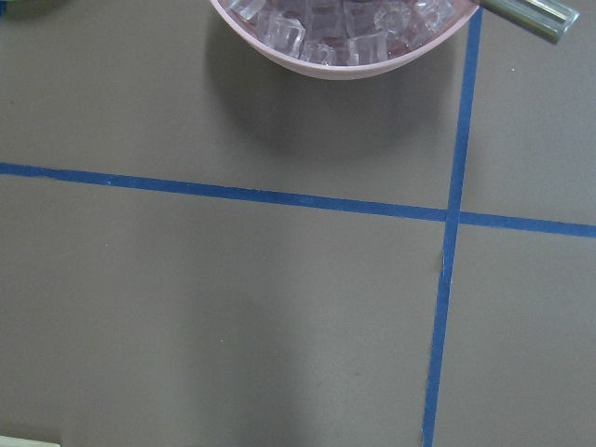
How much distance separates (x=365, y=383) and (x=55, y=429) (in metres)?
0.276

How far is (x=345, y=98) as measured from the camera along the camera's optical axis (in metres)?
0.367

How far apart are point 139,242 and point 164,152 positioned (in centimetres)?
8.1

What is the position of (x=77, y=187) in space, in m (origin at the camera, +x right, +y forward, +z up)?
(-0.192, 0.374, 0.030)

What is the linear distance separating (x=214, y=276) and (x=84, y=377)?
146 millimetres

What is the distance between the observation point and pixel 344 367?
371mm

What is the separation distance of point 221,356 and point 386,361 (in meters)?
0.143

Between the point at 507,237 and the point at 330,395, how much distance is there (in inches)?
8.04

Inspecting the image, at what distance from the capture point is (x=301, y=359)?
1.220ft

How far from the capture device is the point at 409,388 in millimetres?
370

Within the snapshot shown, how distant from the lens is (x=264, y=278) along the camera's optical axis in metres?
0.372

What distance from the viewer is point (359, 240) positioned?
36.9cm

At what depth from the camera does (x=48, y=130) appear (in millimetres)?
374

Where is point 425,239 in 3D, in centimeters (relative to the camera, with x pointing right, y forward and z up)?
(10.9, 36.7, -1.5)

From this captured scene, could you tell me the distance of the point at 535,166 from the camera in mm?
364

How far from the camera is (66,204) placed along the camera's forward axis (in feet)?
1.228

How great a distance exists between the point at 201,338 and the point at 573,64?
0.394 meters

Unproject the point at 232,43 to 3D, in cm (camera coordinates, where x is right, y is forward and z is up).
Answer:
(-5.7, 36.9, 15.3)
